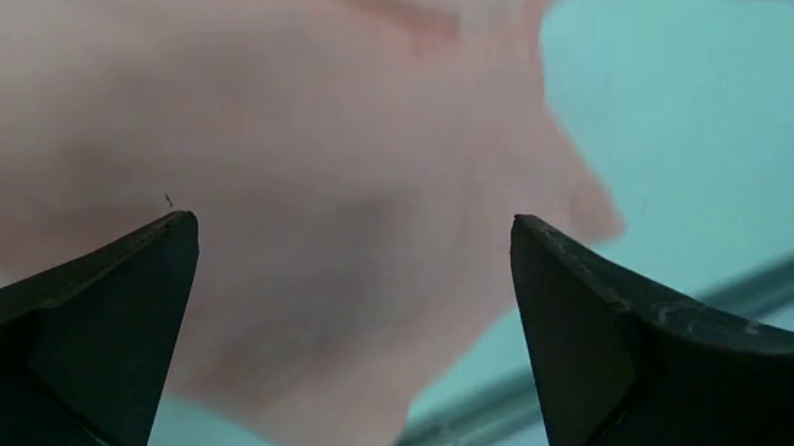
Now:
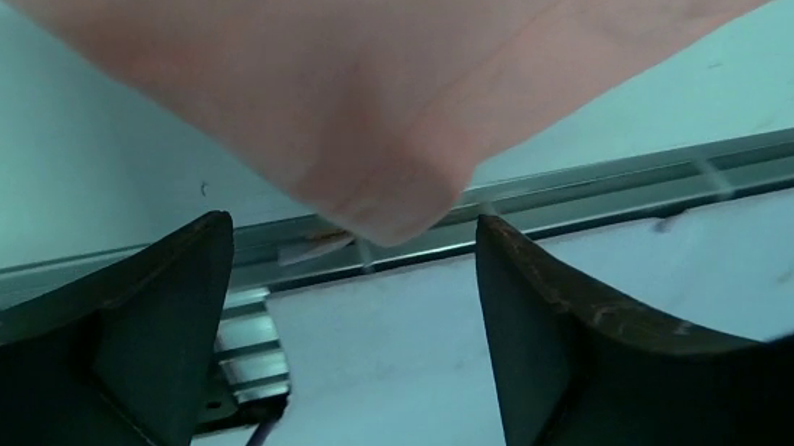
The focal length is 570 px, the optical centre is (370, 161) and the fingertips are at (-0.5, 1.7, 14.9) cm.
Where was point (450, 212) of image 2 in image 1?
[406, 432]
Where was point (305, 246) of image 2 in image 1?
out of view
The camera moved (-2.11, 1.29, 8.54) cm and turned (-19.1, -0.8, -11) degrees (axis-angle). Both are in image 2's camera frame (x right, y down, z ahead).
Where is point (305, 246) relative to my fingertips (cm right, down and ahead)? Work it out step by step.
In image 1: out of view, so can't triangulate
Depth by eye ≈ 19.7 cm
Right of the camera = (x - centre x) * depth / focal length = (305 - 370) * 19.7 / 570 = -2.2 cm
Down from the camera = (y - centre y) * depth / focal length = (246 - 161) * 19.7 / 570 = 2.9 cm
Offset = (right, down, depth) - fingertips = (-2.2, 2.9, 19.7) - (-0.5, 1.7, 14.9) = (-1.7, 1.2, 4.8) cm
Between the fingers? no
